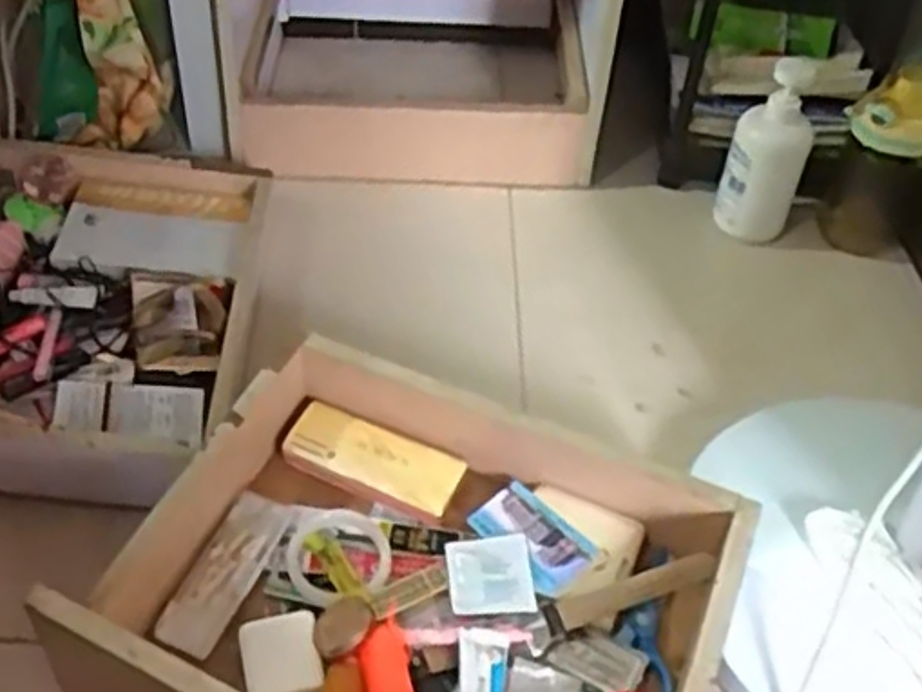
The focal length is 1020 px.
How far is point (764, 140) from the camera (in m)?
1.019
